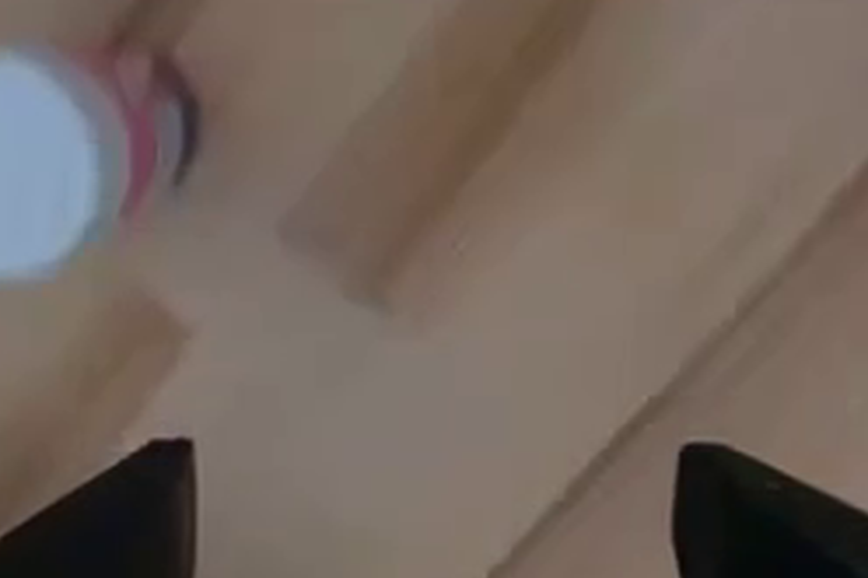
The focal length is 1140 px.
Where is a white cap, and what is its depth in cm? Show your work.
Position in the image: (5, 141)
Edges: (1, 54), (1, 281)
Size in the image = 281 - 54 = 227 px
Real size ≈ 3.7 cm
Depth = focal length · real size / size in the image = 1140 · 3.7 / 227 = 18.6 cm
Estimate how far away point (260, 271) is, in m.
0.265
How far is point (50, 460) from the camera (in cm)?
28.4
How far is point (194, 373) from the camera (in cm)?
27.4
